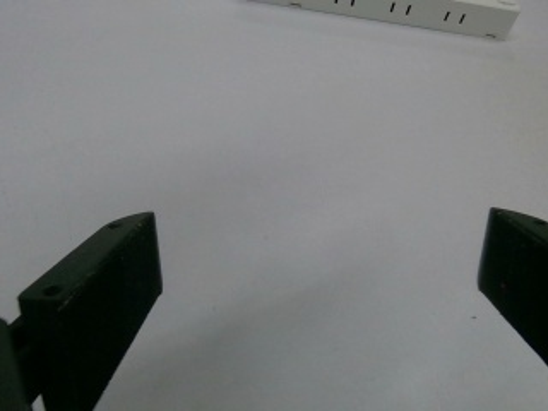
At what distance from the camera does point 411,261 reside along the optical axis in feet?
0.522

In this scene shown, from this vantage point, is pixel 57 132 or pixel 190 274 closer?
pixel 190 274

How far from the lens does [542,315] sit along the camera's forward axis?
77 mm

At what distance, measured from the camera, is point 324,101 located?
8.70 inches

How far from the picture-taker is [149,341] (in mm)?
128

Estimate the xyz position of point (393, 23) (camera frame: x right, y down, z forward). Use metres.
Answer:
(0.095, -0.146, 0.294)

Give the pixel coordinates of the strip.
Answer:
[398,12]

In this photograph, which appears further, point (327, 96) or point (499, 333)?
point (327, 96)

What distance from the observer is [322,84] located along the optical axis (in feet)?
0.762

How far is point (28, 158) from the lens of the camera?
0.171 m

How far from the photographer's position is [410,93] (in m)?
0.237

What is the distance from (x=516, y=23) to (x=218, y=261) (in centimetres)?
34.7

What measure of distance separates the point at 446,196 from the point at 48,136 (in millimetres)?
197

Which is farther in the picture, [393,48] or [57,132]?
[393,48]

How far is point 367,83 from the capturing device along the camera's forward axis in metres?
0.239

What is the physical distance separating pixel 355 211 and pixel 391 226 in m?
0.018

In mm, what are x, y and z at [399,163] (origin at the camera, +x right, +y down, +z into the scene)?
(67, -22, 196)

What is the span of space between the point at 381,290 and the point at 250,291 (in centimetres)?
5.2
